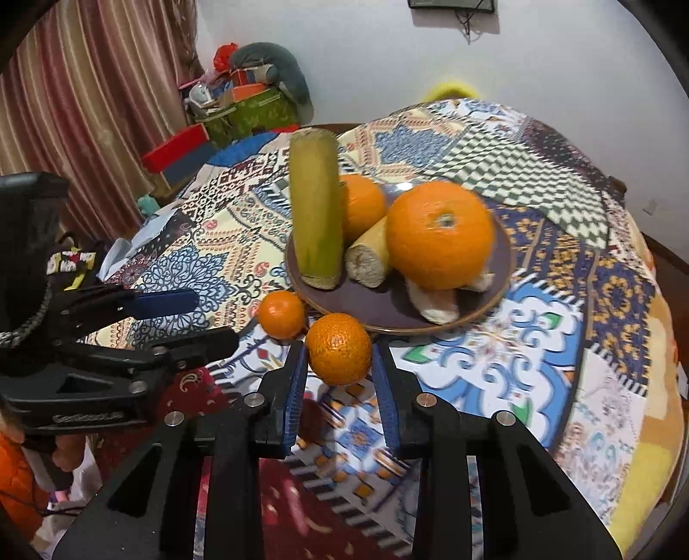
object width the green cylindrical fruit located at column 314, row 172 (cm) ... 4
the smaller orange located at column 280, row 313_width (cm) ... 3
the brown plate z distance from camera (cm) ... 18
